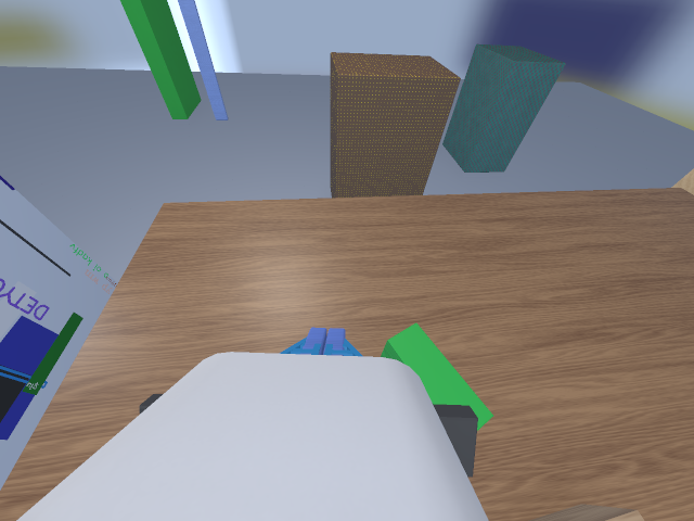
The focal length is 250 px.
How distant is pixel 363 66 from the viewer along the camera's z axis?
3.645ft

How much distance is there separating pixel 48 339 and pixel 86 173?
2.158 meters

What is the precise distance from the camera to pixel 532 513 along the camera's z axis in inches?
7.23

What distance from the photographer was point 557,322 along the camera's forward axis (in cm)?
28.8

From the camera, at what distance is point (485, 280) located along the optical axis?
0.323 meters

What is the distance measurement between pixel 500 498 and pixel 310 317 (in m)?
0.212

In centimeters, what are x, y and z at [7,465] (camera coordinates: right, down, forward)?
(-44.8, 27.0, 33.2)

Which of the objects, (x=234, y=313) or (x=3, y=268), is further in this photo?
(x=3, y=268)

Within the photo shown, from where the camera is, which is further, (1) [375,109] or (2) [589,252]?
(1) [375,109]

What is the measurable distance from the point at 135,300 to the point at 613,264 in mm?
616

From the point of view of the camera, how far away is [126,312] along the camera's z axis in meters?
0.270

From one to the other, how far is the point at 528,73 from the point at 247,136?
2.201 meters

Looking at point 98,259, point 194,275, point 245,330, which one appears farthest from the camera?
point 98,259

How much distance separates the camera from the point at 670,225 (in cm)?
42.0

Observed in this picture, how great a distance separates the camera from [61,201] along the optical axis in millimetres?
1608

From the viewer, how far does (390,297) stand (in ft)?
0.979

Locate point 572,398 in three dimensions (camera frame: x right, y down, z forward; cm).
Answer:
(21.1, 13.0, 23.6)
